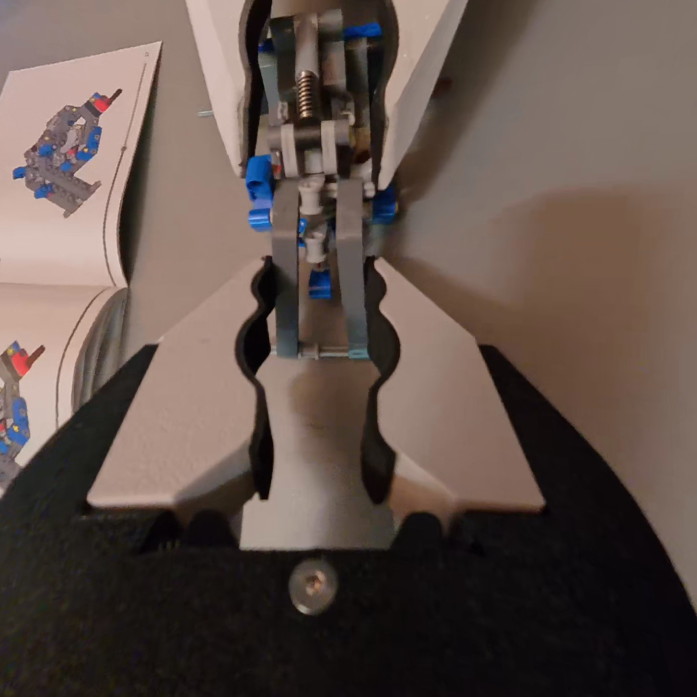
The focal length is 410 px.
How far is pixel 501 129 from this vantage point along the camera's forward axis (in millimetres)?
156

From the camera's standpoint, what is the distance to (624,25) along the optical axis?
150 mm

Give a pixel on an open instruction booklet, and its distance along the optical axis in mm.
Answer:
(42, 188), 183 mm

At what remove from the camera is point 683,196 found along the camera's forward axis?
0.144 m

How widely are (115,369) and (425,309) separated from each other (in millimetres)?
150

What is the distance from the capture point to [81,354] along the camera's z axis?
163 millimetres

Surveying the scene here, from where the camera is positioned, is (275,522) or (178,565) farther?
(275,522)

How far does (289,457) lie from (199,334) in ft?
0.273

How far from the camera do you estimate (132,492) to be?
6.4 centimetres

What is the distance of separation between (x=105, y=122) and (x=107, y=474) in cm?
20.2

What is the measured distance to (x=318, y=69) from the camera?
4.73 inches

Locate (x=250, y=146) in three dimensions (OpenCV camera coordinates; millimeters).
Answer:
(-31, -62, 115)

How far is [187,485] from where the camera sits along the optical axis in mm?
66

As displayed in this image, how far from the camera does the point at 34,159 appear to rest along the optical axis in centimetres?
18.9

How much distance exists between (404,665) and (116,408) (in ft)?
0.204

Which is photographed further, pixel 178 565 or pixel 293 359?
pixel 293 359

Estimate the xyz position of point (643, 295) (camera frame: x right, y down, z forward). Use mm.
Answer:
(97, -19, 144)
